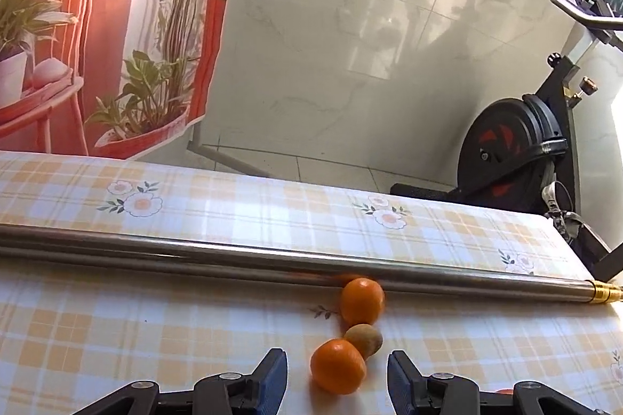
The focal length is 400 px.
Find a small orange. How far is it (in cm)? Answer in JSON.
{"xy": [337, 366], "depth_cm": 25.5}
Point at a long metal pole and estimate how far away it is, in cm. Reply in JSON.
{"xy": [92, 249], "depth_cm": 26.6}
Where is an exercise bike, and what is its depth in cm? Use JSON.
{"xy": [518, 150], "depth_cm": 111.5}
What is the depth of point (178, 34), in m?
0.798
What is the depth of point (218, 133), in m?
1.294
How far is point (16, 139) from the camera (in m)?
0.499
